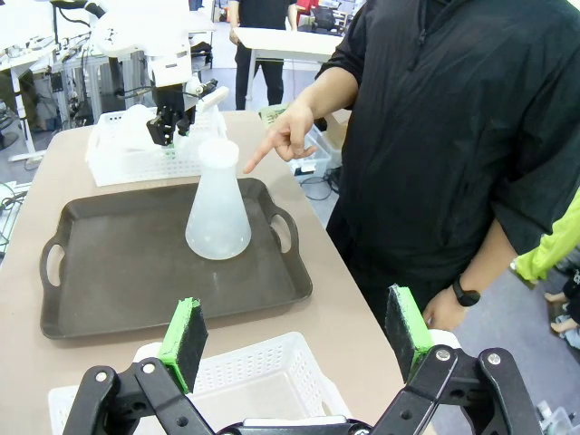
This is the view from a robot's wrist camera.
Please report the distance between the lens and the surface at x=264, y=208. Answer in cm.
Around 59.3 cm.
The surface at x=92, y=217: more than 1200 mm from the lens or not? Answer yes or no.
No.
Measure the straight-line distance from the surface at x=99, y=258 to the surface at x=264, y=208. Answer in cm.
Approximately 30.0 cm.
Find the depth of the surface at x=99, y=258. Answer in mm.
461 mm.
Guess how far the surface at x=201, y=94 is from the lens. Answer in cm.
Looks like 54.5 cm.
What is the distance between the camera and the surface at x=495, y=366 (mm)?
The depth is 76 mm.
